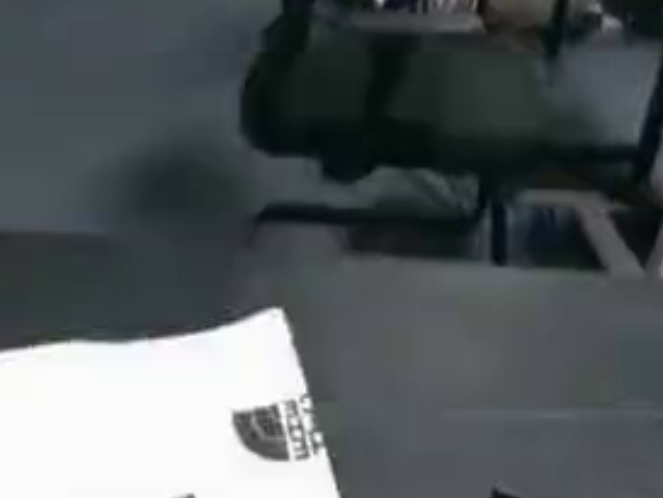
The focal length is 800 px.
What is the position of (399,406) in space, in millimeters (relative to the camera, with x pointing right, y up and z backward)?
(23, -54, -269)

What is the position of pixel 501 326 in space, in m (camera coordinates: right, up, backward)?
(0.066, -0.031, -0.310)

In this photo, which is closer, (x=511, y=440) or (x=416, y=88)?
(x=511, y=440)

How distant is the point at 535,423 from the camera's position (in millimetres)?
264

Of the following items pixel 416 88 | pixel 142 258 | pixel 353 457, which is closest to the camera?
pixel 353 457

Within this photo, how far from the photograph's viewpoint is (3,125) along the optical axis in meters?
2.472

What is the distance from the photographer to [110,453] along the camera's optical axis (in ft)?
0.800

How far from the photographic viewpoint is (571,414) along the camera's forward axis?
26.9 cm

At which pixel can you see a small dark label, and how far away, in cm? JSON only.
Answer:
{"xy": [273, 431], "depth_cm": 25.5}

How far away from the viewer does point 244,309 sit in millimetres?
313

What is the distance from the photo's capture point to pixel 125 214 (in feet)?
6.723

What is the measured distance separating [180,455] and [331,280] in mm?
113

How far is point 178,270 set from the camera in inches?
13.15

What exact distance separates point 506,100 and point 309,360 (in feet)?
4.185

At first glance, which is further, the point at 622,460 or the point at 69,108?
the point at 69,108

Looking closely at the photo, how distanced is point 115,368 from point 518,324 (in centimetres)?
15.5

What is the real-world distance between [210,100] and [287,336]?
2.516 meters

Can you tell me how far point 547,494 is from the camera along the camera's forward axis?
0.237 m
